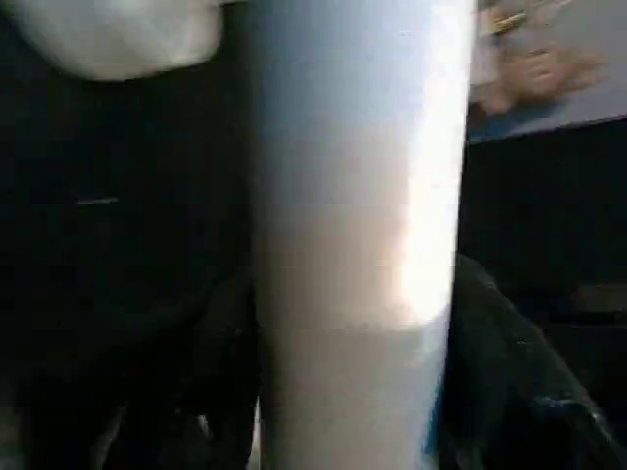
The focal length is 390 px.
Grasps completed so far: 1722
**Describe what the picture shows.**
A blurry close-up shows a pale, upright cylinder-like object between dark shapes at the bottom, with a rounded white object at the top left and a light patch holding tan shapes at the top right.

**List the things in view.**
A pale cylinder-like object, a rounded white object, dark surroundings, dark gripper-like shapes and a light patch with blurry tan shapes are in view.

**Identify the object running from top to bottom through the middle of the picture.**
It is a smooth, pale, cylinder-like object, too blurry to name for certain.

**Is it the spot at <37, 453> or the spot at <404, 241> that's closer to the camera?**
the spot at <404, 241>

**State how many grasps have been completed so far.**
1722 grasps have been completed so far.

